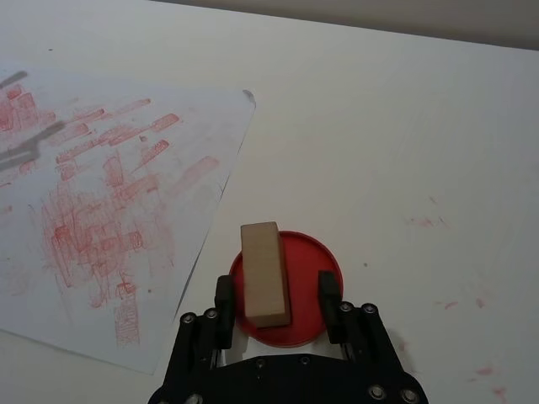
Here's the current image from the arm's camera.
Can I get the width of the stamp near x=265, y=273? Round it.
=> 2 cm
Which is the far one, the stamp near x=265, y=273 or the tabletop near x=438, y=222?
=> the tabletop
